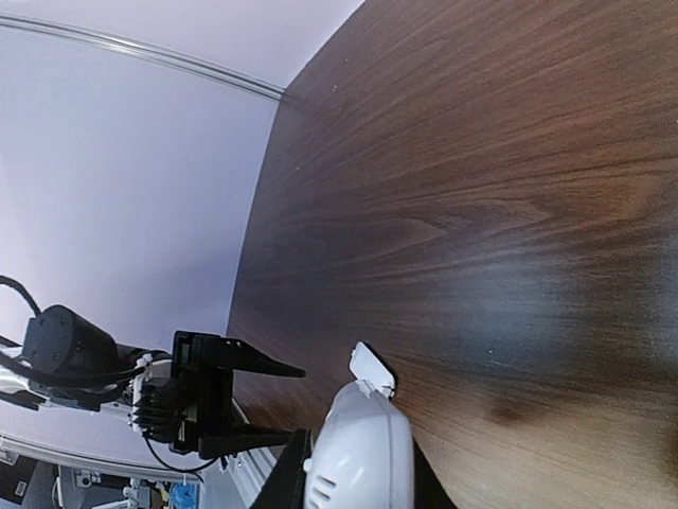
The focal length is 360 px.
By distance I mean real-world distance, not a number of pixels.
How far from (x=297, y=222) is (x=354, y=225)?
6.69 inches

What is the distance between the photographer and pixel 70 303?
0.632 metres

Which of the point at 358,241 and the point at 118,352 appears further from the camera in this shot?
the point at 358,241

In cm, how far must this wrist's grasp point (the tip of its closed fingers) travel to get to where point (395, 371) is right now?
16.8

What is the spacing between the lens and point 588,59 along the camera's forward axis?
15.6 centimetres

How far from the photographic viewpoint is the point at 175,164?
76.5 centimetres

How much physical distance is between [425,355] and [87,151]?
837 millimetres

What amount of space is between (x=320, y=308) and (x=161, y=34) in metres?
0.787

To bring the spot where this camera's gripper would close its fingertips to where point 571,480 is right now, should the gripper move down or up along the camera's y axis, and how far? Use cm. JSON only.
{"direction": "down", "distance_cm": 5.1}

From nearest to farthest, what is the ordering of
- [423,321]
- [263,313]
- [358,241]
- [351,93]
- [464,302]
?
[464,302] → [423,321] → [358,241] → [351,93] → [263,313]

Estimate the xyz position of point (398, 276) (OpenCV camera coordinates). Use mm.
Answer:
(42, 19, 278)

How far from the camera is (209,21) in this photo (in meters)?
0.644

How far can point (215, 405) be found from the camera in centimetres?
27.4

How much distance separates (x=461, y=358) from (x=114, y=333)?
76.1 centimetres

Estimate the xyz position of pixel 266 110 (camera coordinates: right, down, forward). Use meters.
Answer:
(-0.205, -0.372, 0.883)

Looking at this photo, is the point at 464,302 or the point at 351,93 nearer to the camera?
the point at 464,302

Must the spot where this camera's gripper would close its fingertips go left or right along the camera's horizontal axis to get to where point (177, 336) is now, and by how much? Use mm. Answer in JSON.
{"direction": "left", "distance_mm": 132}

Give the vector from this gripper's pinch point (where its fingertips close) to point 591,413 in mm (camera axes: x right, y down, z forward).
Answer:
(110, 18, 33)

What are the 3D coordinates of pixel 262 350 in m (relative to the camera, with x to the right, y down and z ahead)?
(-0.124, 0.148, 0.521)

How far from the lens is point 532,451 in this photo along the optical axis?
14.4 centimetres

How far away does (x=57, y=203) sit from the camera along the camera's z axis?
626 mm

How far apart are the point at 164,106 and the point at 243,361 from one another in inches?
29.94

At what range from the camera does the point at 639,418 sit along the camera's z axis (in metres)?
0.104

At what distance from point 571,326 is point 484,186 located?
0.353 feet

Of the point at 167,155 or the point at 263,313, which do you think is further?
the point at 167,155

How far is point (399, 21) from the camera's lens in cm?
37.6

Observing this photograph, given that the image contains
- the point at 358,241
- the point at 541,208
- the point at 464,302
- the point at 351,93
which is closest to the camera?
the point at 541,208
